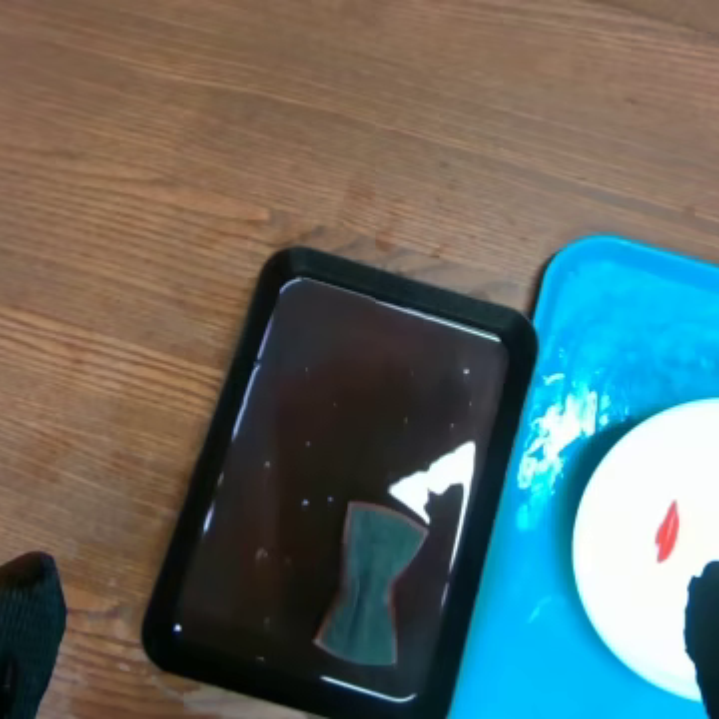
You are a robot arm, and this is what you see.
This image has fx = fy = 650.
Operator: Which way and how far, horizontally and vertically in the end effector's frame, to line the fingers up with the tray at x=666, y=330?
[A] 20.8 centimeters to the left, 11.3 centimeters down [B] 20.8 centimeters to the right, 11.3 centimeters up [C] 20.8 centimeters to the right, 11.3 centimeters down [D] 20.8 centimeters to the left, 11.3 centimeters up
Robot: [C]
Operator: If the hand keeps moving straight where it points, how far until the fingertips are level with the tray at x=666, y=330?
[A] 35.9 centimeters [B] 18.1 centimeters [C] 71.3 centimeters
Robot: [A]
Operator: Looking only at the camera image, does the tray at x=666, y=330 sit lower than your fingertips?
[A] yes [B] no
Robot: [B]
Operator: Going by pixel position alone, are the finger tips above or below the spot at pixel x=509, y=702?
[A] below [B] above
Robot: [B]
